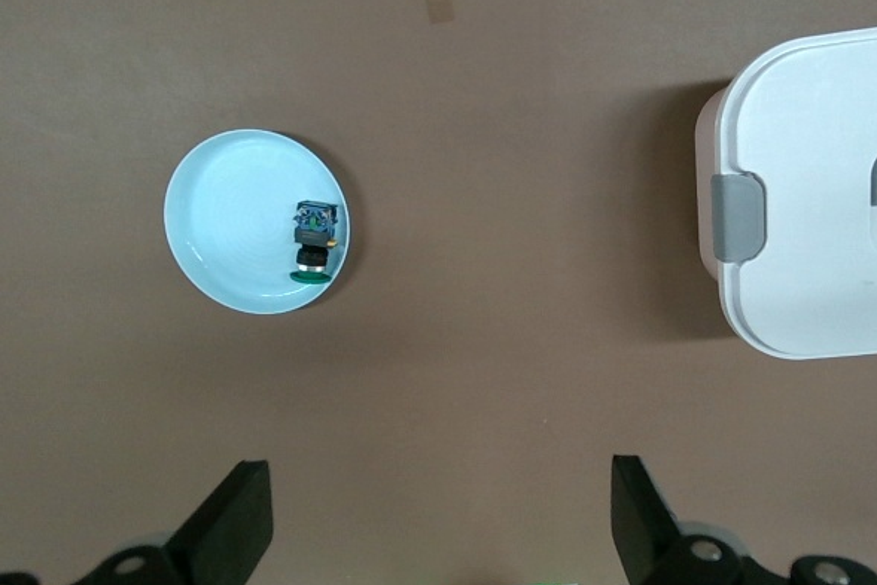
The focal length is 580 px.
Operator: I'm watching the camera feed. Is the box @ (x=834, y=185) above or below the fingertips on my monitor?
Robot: The box @ (x=834, y=185) appears above the fingertips in the 2D image.
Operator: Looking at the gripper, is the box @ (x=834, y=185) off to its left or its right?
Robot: My answer: right.
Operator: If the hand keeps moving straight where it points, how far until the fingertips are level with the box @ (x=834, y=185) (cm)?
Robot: About 25.1 cm, forward only.
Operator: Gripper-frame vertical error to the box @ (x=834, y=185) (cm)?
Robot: Go 8.7 cm up.
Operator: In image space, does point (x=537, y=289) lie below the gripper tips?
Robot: No.
